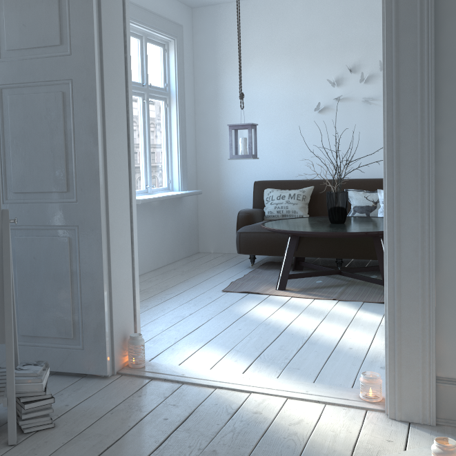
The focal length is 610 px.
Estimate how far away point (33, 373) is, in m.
2.529
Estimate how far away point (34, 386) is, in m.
2.536
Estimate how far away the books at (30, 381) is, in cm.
253.4
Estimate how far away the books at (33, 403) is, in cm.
254.2
